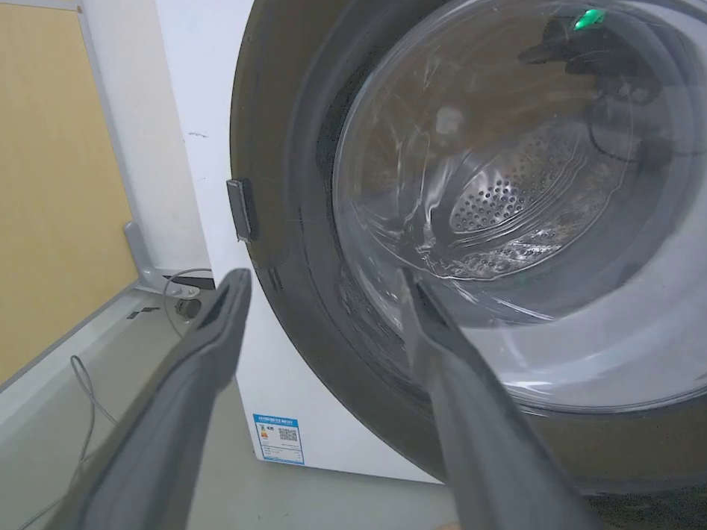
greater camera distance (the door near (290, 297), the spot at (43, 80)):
the spot at (43, 80)
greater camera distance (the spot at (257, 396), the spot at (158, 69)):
the spot at (158, 69)
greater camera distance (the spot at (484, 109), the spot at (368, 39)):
the spot at (484, 109)
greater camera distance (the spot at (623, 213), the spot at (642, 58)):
the spot at (623, 213)
